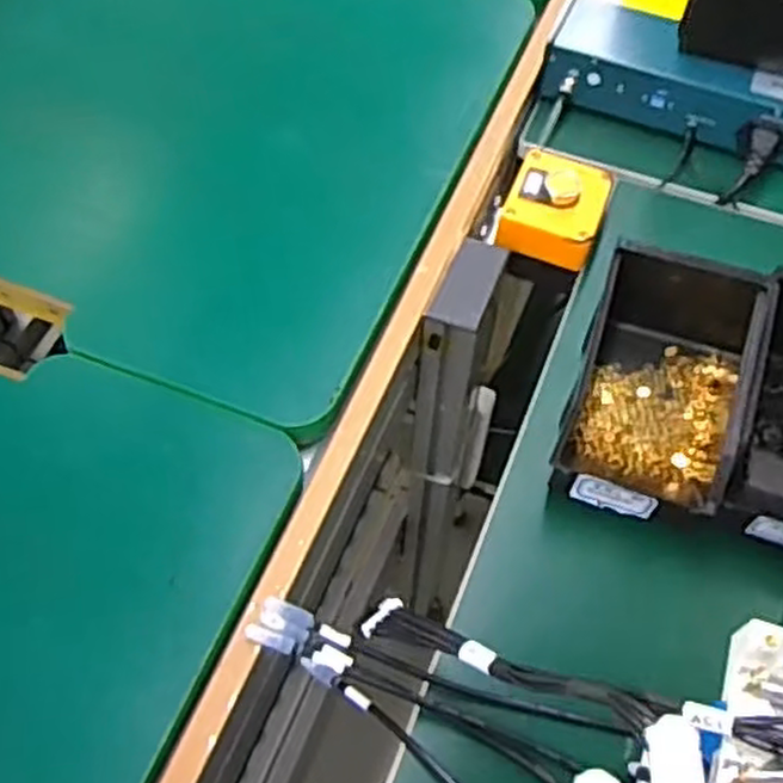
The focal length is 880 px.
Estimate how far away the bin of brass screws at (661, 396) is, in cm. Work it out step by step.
Edges: (690, 262), (635, 494)
True size ≈ 16.0 cm
Apparent size = √((690 − 635)² + (494 − 262)²) = 238 px
Depth = focal length × true size ÷ apparent size = 880 × 16.0 ÷ 238 = 59.2 cm
